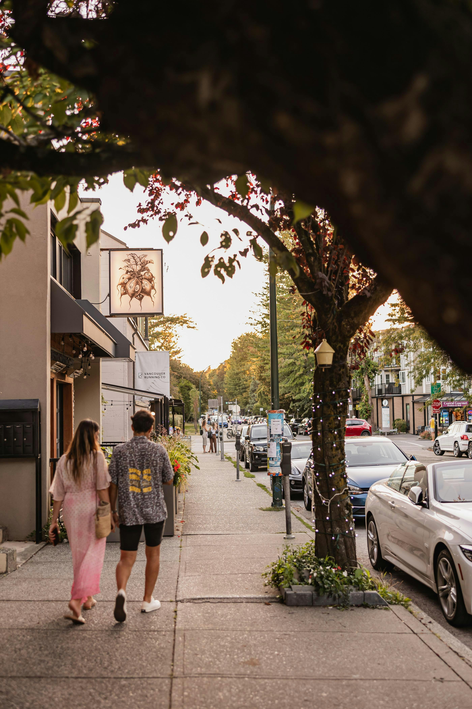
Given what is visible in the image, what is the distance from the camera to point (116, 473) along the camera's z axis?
5727 millimetres

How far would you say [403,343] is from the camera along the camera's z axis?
32344 millimetres

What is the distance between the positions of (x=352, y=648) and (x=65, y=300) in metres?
6.49

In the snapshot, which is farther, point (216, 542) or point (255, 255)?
point (216, 542)

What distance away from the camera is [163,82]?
2.05 meters

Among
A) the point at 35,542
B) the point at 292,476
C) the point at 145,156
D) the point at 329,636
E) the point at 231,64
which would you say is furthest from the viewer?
the point at 292,476

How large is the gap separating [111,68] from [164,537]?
327 inches

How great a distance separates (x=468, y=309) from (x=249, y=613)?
15.2ft

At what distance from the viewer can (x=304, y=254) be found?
7.31m

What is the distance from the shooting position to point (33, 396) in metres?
9.27

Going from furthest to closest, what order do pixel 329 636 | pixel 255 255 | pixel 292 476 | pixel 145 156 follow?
pixel 292 476 → pixel 329 636 → pixel 255 255 → pixel 145 156

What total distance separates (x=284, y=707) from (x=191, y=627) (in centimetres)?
159

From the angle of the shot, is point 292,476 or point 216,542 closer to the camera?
point 216,542

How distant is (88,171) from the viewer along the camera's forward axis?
2.88 metres

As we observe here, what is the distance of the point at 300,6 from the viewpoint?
1.87 meters

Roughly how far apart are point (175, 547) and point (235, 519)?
9.10ft

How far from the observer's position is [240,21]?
1.90 metres

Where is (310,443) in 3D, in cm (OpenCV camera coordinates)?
(195, 232, 1744)

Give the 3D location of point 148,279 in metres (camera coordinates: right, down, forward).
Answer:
(-1.94, -1.65, 14.75)

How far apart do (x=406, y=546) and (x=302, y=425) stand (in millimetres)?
46368

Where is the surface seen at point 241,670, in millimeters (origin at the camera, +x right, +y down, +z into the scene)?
(38, 2145, 4535)

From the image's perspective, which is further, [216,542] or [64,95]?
[216,542]

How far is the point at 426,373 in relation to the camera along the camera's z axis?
105 feet
